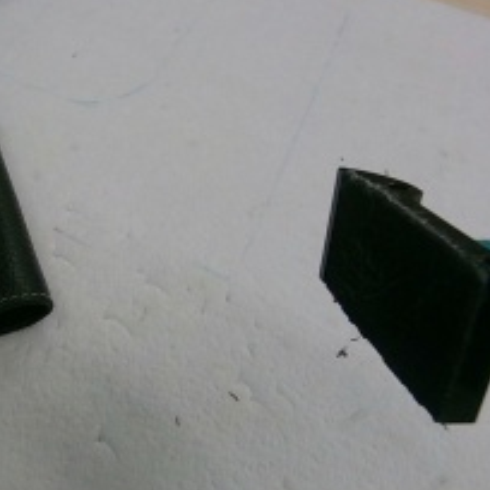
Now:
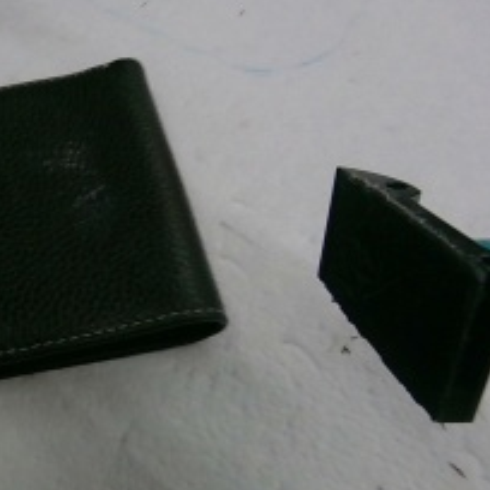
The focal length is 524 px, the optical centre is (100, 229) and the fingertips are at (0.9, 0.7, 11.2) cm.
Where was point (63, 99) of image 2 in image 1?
out of view
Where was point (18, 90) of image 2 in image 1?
out of view
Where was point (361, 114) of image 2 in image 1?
[169, 133]
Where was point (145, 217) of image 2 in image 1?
out of view
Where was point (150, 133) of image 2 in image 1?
out of view
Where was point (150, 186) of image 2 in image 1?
out of view
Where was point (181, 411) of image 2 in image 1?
[20, 381]
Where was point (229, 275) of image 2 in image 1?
[60, 268]
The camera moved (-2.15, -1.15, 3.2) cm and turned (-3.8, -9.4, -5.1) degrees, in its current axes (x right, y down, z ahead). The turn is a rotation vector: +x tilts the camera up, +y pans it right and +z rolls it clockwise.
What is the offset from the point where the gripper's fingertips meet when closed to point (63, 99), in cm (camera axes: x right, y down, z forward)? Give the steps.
Same point in image 1: out of view, so can't triangulate
Depth by eye ≈ 17.7 cm
Right of the camera = (x − centre x) × depth ÷ focal length = (63 − 100) × 17.7 ÷ 524 = -1.2 cm
Down from the camera = (y − centre y) × depth ÷ focal length = (99 − 229) × 17.7 ÷ 524 = -4.4 cm
From the fingertips = (right, down, depth) − fingertips = (-1.2, -4.4, 17.7) − (0.9, 0.7, 11.2) = (-2.1, -5.1, 6.5) cm
Between the fingers? no
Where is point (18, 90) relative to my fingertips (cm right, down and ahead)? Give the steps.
Same point in image 1: out of view, so can't triangulate
Depth by eye ≈ 18.1 cm
Right of the camera = (x − centre x) × depth ÷ focal length = (18 − 100) × 18.1 ÷ 524 = -2.8 cm
Down from the camera = (y − centre y) × depth ÷ focal length = (90 − 229) × 18.1 ÷ 524 = -4.8 cm
From the fingertips = (right, down, depth) − fingertips = (-2.8, -4.8, 18.1) − (0.9, 0.7, 11.2) = (-3.7, -5.5, 6.9) cm
Between the fingers? no
